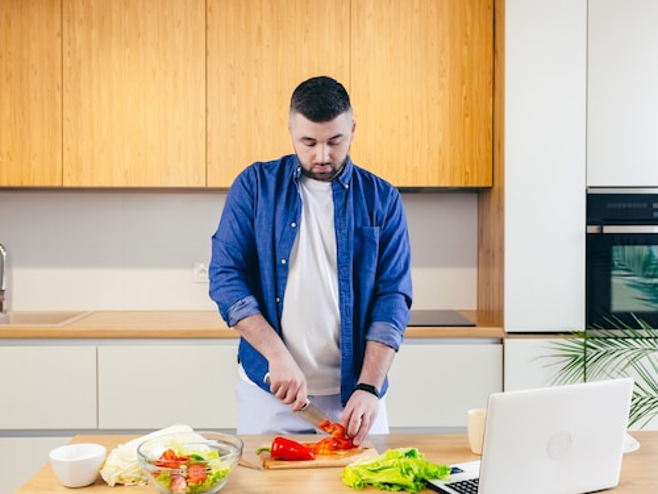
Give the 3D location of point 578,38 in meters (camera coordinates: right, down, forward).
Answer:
(0.94, -0.78, 3.18)

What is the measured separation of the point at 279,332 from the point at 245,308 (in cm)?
15

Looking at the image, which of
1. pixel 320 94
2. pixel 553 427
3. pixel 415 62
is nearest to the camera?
pixel 553 427

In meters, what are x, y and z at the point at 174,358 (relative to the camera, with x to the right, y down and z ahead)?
(-0.58, 0.42, 3.21)

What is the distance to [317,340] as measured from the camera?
2201 mm

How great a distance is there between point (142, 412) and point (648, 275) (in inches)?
78.2

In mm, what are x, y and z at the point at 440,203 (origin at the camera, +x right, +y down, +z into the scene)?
(494, -193, 3773)

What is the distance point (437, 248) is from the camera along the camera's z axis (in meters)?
3.79

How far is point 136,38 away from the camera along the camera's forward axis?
3.38 m

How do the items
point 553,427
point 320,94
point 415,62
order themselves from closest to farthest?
point 553,427 < point 320,94 < point 415,62

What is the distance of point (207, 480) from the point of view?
149 cm

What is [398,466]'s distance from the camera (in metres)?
1.59

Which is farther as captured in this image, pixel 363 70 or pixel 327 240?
pixel 363 70

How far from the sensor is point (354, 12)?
3362 millimetres

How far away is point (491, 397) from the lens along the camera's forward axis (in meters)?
1.38

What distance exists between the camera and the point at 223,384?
3221mm

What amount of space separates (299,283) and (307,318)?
3.6 inches

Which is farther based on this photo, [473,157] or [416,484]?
[473,157]

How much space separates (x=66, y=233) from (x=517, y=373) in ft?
6.66

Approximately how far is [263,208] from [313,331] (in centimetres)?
34

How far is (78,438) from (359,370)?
2.35ft

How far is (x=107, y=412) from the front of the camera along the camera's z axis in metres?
3.22

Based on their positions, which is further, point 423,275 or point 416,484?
point 423,275
